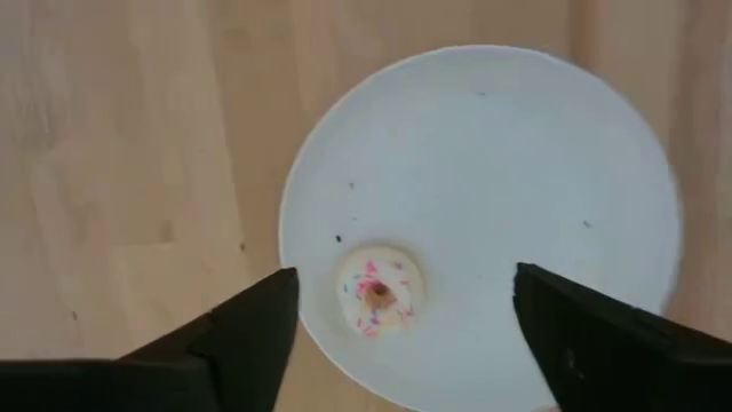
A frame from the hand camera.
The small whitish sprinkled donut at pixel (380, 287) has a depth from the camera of 19.8 cm.
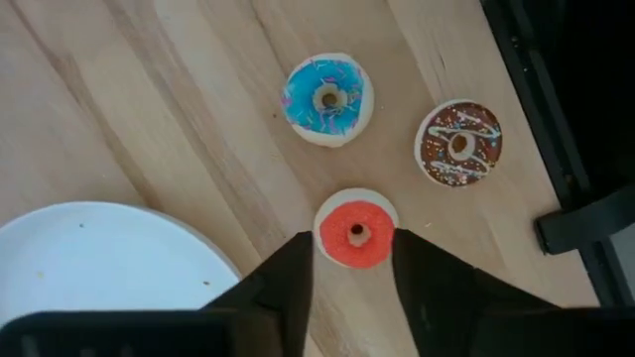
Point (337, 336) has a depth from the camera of 22.2 cm.
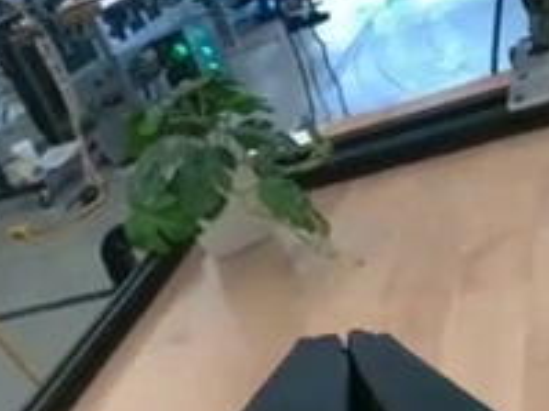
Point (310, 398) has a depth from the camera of 8.6 cm.
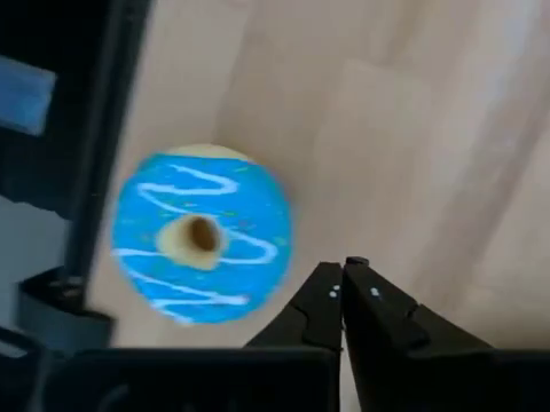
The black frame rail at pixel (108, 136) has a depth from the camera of 19.3 cm.
